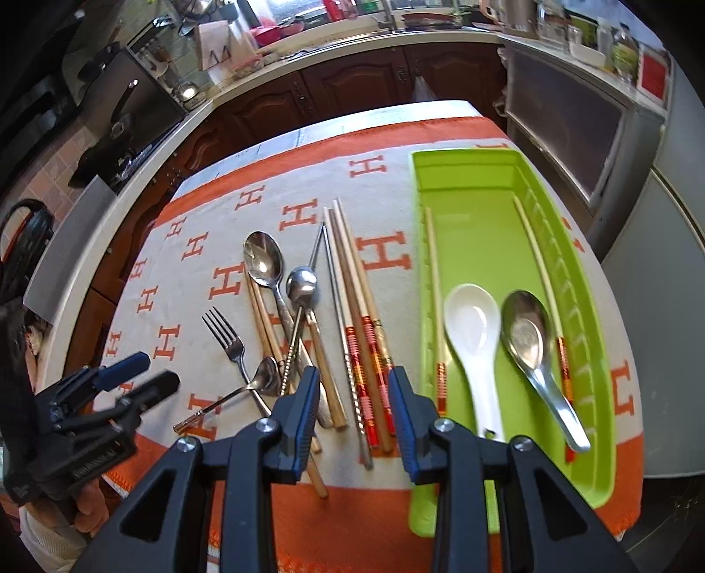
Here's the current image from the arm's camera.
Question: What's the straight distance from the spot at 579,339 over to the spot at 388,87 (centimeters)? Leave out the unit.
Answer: 98.6

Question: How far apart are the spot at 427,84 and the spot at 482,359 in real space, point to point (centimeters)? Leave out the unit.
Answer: 98.5

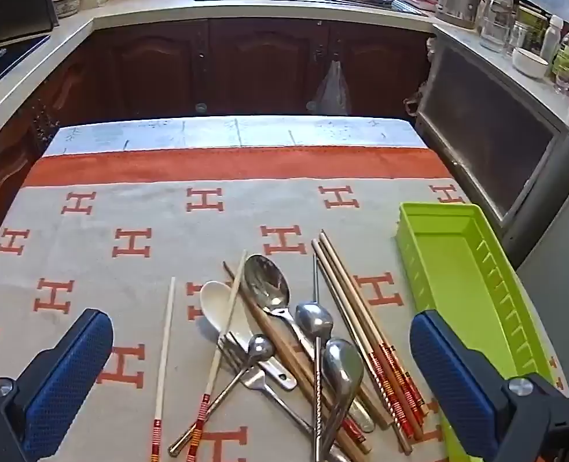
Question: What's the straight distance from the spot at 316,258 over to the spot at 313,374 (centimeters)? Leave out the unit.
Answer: 13.7

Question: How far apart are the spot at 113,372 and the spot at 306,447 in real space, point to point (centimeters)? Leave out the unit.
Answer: 18.1

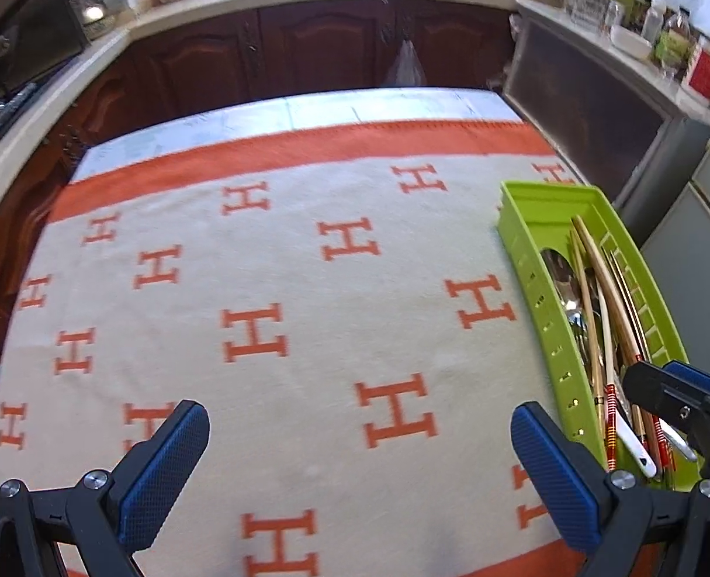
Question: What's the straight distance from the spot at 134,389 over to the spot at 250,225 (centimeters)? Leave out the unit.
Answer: 17.5

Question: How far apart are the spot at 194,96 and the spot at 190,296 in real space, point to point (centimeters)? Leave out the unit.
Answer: 84.1

